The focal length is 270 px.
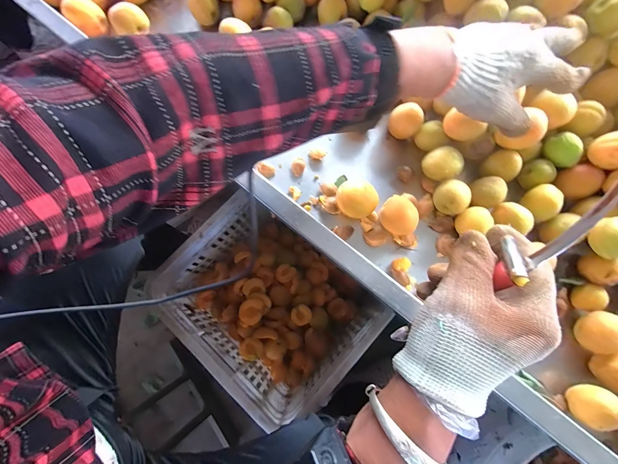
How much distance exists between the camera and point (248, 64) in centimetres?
16.3

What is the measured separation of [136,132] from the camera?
133mm

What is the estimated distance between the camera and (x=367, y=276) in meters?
0.309

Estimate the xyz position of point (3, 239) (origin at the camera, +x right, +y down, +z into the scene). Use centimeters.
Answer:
(-11.8, 0.3, 10.4)

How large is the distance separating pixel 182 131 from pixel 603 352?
49.1 centimetres

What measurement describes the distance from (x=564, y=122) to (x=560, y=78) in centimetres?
10.8

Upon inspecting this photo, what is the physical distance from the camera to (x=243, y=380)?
18.72 inches

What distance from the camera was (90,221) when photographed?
0.135 metres

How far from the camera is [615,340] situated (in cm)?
30.8

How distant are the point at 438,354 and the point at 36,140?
0.734ft

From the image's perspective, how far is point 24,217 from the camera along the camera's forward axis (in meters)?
0.108

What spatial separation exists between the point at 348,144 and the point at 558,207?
28.3 cm

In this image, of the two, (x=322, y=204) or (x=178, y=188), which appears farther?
(x=322, y=204)

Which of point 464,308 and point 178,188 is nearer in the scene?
point 464,308

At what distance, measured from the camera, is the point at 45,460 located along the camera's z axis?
169 mm

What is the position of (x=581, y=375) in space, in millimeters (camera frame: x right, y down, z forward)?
(337, 177, 334)

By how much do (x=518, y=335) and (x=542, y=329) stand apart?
13 millimetres

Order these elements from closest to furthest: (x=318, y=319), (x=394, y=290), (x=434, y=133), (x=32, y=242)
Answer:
(x=32, y=242), (x=394, y=290), (x=434, y=133), (x=318, y=319)

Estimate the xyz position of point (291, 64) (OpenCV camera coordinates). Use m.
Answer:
(-0.011, -0.109, 0.176)

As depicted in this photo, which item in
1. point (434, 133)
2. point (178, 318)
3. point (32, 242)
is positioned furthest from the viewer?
point (178, 318)

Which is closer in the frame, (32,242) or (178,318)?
(32,242)

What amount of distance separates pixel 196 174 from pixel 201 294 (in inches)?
19.04

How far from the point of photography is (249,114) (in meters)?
0.173
